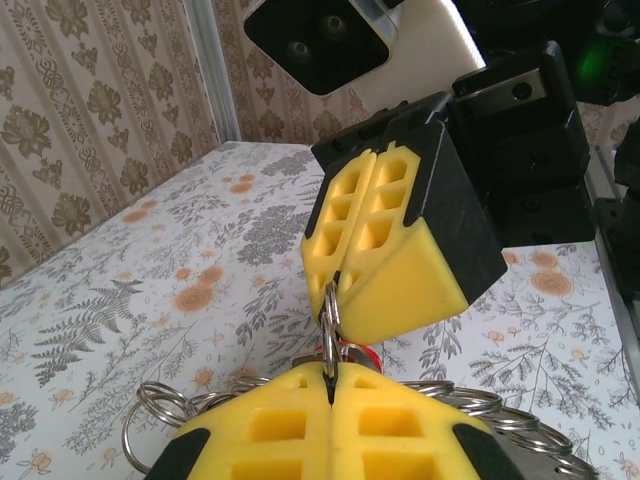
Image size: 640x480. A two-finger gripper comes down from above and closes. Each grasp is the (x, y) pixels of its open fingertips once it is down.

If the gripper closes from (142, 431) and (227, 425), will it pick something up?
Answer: No

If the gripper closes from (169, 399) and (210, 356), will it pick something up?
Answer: No

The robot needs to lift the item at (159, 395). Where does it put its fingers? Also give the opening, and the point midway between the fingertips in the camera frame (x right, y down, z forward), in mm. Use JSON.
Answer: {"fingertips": [[145, 440], [194, 391]], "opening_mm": 39, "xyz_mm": [-98, 112, 248]}

